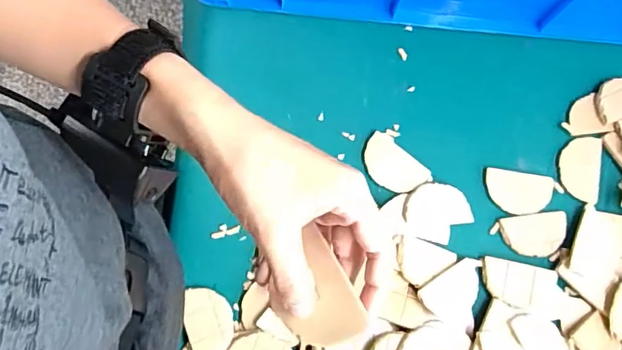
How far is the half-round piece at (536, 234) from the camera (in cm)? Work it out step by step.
Opposite edges: (500, 233), (566, 223)
Physical size: about 6.9 cm
Size in the image = sqrt((566 - 500)^2 + (233 - 223)^2) = 67 px
Focal length: about 500 px
Depth = focal length * physical size / size in the image = 500 * 6.9 / 67 = 51.5 cm
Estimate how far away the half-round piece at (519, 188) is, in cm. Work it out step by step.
Opposite edges: (485, 183), (553, 194)
Physical size: about 7.1 cm
Size in the image = sqrt((553 - 485)^2 + (194 - 183)^2) = 69 px
Depth = focal length * physical size / size in the image = 500 * 7.1 / 69 = 51.4 cm
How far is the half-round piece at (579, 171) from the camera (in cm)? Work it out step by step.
Opposite edges: (586, 136), (581, 201)
Physical size: about 6.8 cm
Size in the image = sqrt((586 - 581)^2 + (201 - 136)^2) = 65 px
Depth = focal length * physical size / size in the image = 500 * 6.8 / 65 = 52.3 cm
